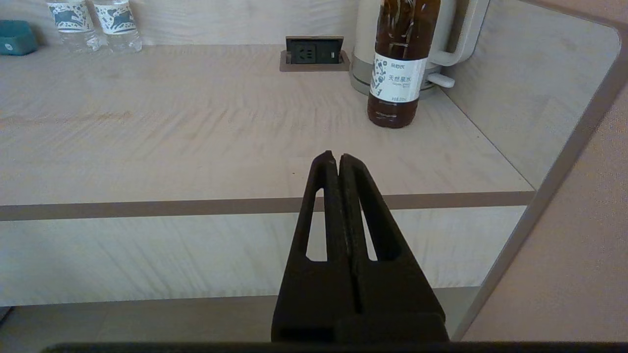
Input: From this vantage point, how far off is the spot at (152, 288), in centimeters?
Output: Its depth is about 37.4 centimeters.
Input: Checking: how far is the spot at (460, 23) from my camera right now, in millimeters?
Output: About 392 millimeters from the camera.
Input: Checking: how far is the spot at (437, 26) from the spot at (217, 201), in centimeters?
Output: Just about 33.7 centimeters.
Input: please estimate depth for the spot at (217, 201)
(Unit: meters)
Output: 0.311 meters or so.
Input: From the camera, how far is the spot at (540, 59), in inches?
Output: The spot at (540, 59) sits about 12.2 inches away.
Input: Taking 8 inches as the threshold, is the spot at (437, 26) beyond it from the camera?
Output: yes
